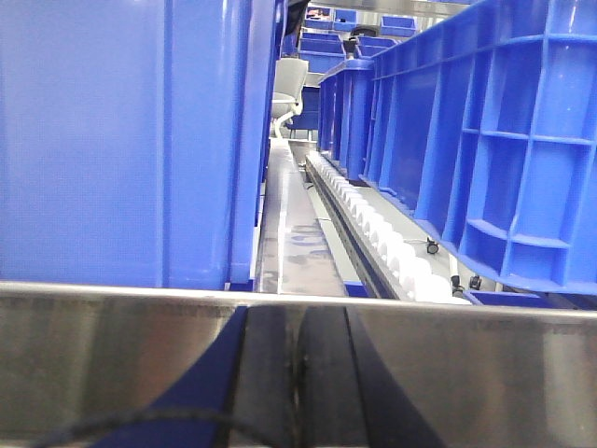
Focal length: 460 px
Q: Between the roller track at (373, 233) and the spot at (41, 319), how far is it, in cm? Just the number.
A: 33.6
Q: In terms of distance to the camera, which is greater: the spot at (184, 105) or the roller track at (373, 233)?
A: roller track at (373, 233)
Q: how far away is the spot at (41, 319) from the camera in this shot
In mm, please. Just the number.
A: 201
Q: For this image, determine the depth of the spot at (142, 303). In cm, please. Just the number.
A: 20.2
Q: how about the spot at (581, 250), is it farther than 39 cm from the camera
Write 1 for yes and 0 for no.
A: 0
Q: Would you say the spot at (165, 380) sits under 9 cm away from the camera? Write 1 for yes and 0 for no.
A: 0
